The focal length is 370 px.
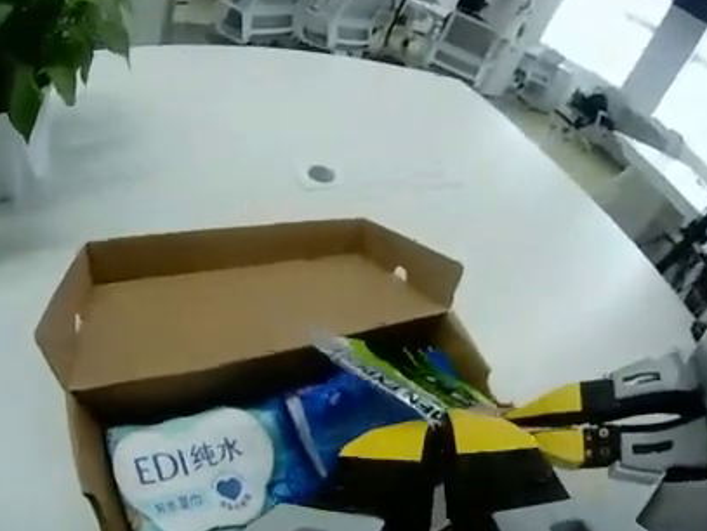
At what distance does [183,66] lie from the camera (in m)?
0.664

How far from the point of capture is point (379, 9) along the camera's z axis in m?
2.422

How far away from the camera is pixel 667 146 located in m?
2.786

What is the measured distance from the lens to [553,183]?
0.758m

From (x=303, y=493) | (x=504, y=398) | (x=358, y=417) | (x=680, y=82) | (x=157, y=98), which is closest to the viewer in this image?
(x=303, y=493)

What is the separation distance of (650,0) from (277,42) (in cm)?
502.4

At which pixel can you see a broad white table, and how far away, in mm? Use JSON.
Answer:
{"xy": [379, 183], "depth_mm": 545}

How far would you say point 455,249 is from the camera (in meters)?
0.488

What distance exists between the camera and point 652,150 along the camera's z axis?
6.619 ft

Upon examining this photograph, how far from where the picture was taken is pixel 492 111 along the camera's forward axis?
0.987m

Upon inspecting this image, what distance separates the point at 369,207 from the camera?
49.8 centimetres

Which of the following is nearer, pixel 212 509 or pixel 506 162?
pixel 212 509

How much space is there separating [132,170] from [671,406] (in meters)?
0.598

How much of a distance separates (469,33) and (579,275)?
2812mm

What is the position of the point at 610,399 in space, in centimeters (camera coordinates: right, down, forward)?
(14.0, 7.9, 16.1)

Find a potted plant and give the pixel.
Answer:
(6, 33)

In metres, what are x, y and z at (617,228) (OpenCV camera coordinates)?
(0.624, -0.089, 0.715)

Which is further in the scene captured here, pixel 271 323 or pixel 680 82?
pixel 680 82

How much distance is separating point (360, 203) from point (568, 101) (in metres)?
4.701
